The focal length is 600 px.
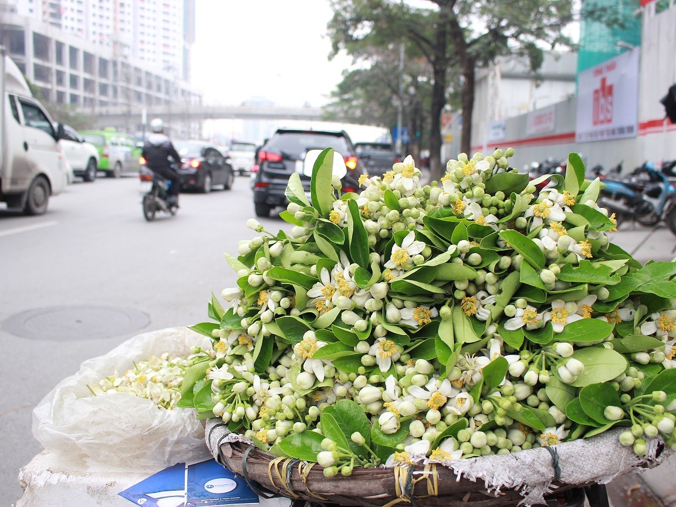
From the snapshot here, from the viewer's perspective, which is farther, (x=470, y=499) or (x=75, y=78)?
(x=75, y=78)

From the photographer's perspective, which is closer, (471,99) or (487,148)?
(471,99)

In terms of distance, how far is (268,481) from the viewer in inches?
54.7

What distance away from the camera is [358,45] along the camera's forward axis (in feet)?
72.4

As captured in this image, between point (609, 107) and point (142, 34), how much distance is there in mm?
76666

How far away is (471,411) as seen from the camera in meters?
1.38

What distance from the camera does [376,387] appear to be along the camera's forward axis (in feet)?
4.73

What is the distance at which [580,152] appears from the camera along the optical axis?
18190 mm

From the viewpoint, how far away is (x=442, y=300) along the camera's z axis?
5.06ft

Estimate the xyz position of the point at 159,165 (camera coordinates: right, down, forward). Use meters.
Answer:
(-3.21, -1.59, 10.84)

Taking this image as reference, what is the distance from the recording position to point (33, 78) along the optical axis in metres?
50.8

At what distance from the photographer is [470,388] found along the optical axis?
1440 millimetres

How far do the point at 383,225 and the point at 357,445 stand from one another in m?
0.59

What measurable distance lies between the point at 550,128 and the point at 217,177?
470 inches

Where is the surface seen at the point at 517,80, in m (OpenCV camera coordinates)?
(10.94, -10.58, 36.29)

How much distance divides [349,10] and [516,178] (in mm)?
20592

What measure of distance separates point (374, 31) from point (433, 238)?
20744 millimetres

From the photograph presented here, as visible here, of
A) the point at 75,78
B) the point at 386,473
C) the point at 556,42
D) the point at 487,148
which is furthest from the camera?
the point at 75,78

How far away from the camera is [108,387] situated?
2.08 meters

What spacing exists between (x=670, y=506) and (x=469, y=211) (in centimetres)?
191

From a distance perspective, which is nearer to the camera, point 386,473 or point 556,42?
point 386,473

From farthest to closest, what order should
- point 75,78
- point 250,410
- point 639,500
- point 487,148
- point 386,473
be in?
1. point 75,78
2. point 487,148
3. point 639,500
4. point 250,410
5. point 386,473

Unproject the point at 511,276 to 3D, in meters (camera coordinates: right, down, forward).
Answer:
(0.44, 0.06, 1.49)
